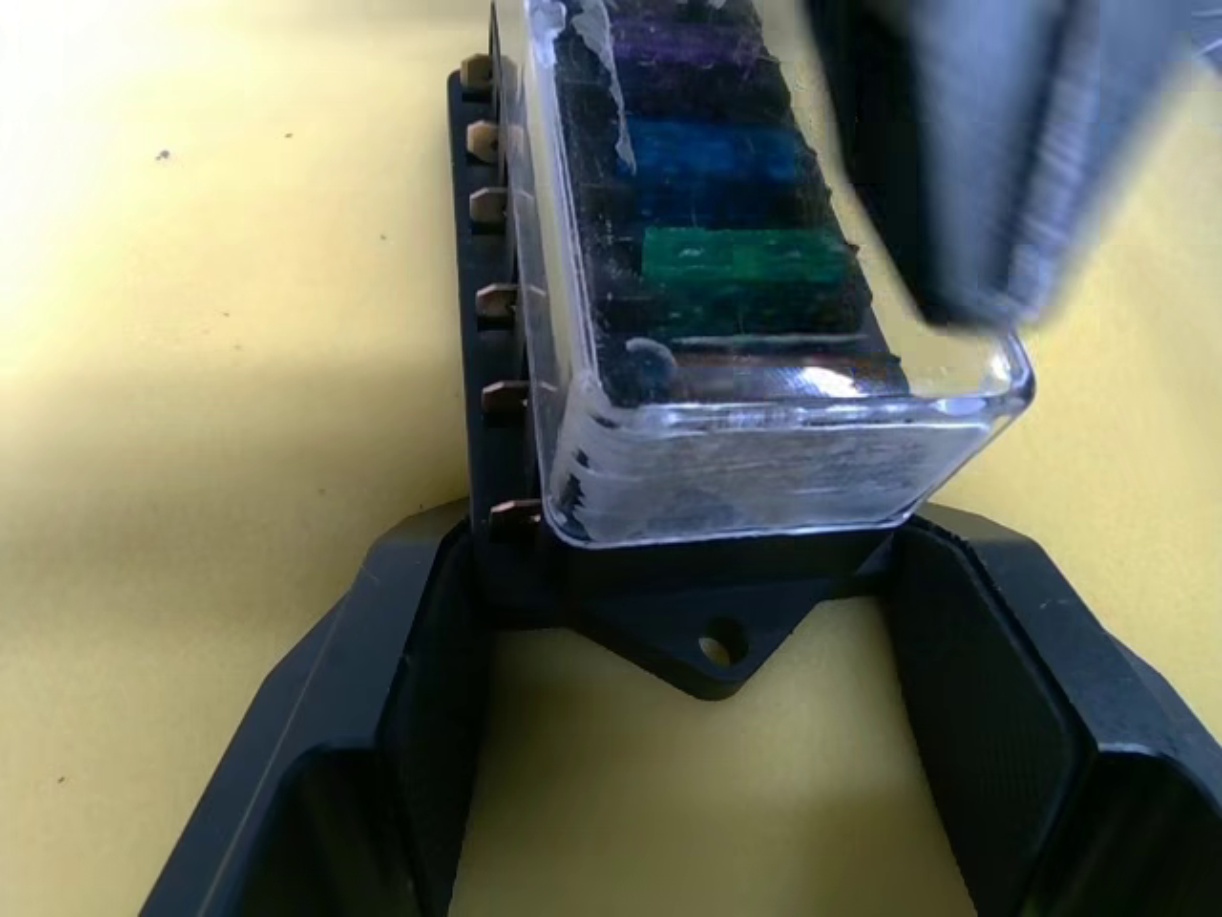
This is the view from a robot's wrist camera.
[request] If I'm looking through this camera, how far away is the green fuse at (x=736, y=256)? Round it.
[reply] roughly 7 centimeters
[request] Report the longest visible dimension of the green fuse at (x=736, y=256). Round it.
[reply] roughly 2 centimeters
